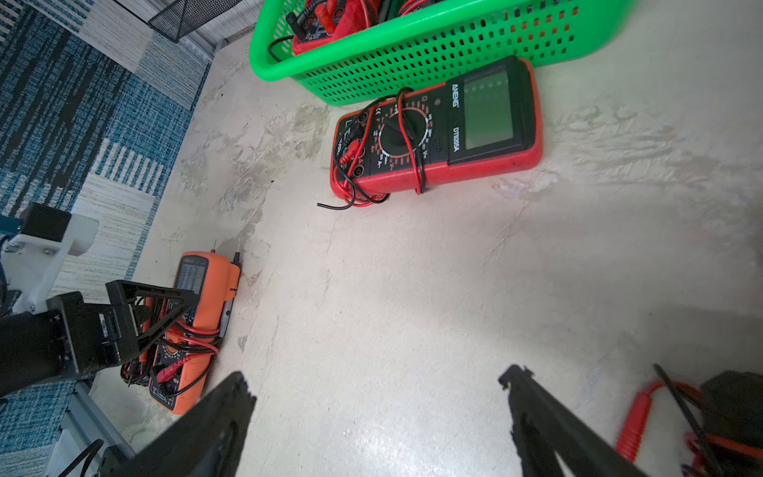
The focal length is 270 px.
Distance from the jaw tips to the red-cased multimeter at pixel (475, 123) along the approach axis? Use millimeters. about 166 mm
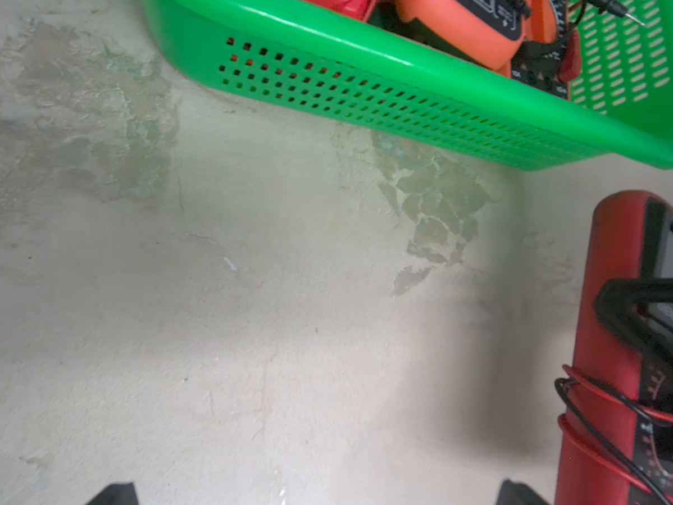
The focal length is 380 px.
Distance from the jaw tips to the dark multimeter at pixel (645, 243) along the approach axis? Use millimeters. about 121 mm
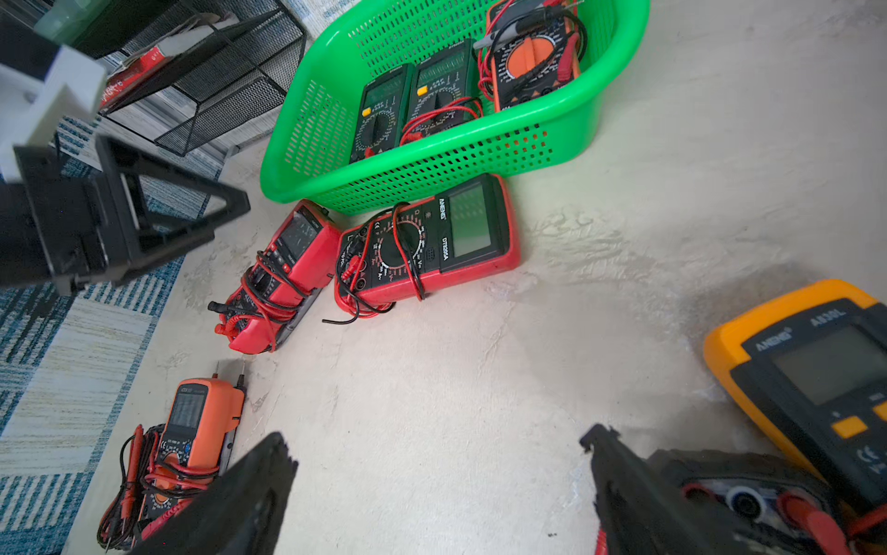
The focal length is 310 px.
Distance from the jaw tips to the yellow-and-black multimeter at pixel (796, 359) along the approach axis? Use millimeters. about 54 mm
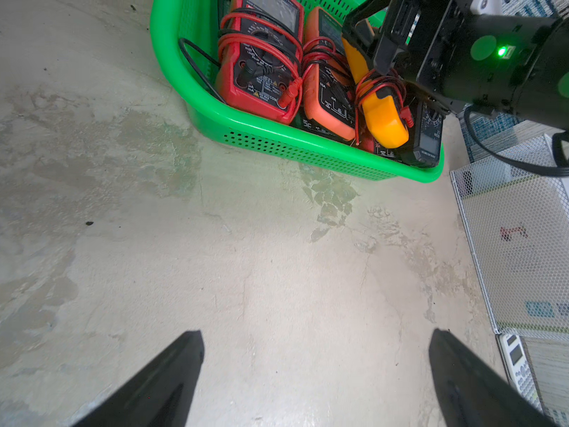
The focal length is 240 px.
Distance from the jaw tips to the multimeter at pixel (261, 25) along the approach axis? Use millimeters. about 225 mm
